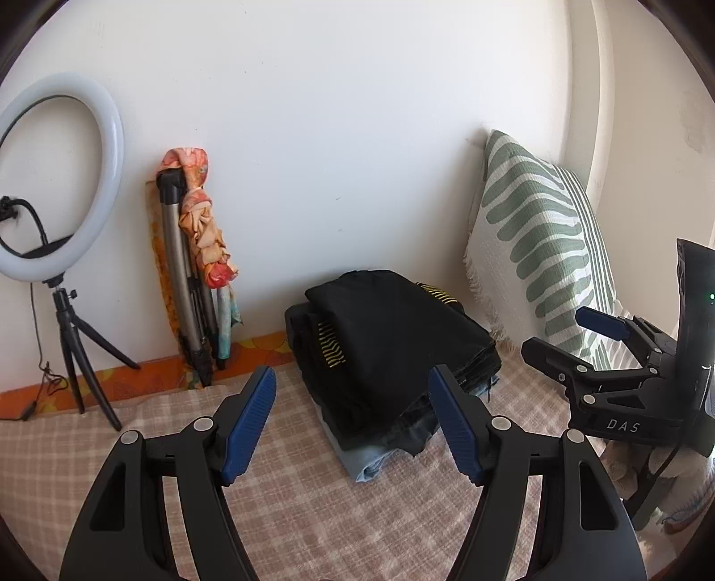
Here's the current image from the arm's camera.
Point to a green-and-white patterned pillow. If it isn't there, say 'absent'.
=> 536,233
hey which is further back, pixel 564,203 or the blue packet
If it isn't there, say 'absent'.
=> absent
Point to the beige checked blanket. If it isn't there, say 'absent'.
=> 313,514
Where in the image can you see the folded tripod? If it isn't there, say 'absent'.
=> 179,277
